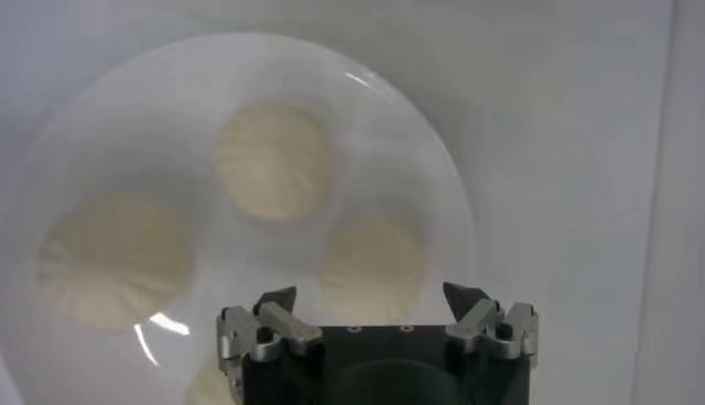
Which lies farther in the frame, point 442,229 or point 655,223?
point 655,223

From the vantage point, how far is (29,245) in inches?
8.57

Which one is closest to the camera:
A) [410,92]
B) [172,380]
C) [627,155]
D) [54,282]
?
[54,282]

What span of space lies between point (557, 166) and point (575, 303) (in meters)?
0.12

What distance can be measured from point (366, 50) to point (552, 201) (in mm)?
209

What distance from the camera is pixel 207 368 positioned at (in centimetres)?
25.1

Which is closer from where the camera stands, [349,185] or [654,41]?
[349,185]

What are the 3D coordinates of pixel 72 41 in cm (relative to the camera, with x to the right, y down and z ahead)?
(-19.2, -11.4, 24.3)

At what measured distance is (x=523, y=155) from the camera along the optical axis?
0.32 m

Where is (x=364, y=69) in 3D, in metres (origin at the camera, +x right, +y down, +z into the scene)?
(0.006, -0.101, 0.263)

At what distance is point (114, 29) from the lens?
24.9 cm

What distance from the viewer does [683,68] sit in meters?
0.35

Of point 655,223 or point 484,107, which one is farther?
point 655,223

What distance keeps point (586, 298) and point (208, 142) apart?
1.138ft

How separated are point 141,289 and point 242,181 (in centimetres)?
9.9

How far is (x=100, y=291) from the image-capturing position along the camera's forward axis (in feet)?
0.77

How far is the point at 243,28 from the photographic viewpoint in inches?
10.57

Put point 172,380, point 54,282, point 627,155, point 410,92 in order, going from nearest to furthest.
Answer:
point 54,282
point 172,380
point 410,92
point 627,155

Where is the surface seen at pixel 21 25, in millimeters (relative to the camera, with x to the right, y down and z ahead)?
(-219, -120, 237)

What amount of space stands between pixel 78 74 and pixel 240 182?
129 mm

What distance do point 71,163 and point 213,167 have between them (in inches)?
3.28

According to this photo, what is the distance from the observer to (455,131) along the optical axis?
0.998ft

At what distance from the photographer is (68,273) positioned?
0.23 meters
